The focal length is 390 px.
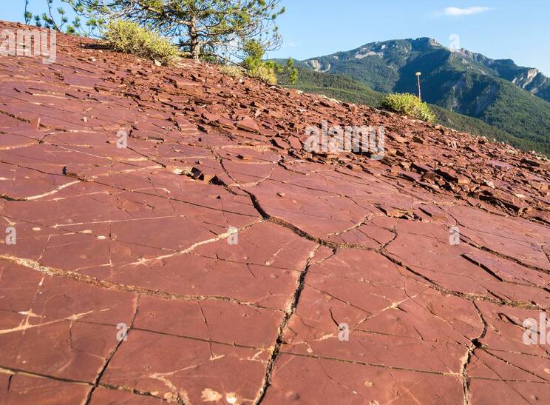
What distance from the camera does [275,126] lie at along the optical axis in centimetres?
743

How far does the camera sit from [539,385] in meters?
2.20

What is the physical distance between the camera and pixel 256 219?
3.81 metres

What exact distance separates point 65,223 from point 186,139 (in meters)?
2.91

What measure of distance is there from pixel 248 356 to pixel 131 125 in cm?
471

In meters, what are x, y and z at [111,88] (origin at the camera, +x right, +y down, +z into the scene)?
(-2.97, -2.16, 7.87)

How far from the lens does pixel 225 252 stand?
10.4 feet

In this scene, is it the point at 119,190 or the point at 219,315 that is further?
the point at 119,190

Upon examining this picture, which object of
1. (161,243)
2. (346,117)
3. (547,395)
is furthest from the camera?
(346,117)

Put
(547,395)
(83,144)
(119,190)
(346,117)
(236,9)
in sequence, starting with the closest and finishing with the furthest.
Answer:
(547,395) < (119,190) < (83,144) < (346,117) < (236,9)

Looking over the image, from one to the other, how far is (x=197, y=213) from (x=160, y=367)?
1820mm

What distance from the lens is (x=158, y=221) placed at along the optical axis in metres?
3.50

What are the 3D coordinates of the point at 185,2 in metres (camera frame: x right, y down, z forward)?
(-3.18, -7.43, 14.87)

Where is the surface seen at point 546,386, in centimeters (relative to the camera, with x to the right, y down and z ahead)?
(164, 111, 220)

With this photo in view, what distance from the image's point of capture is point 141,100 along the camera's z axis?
7479 millimetres

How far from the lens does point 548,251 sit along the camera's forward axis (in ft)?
13.7

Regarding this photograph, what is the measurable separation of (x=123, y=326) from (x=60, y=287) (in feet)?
1.69

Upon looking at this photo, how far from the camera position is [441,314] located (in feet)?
9.03

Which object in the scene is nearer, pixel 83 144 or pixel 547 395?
pixel 547 395

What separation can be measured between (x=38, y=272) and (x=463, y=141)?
9.66 m

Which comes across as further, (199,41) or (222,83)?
(199,41)

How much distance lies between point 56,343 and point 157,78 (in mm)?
8123

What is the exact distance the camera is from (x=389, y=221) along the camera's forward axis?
168 inches
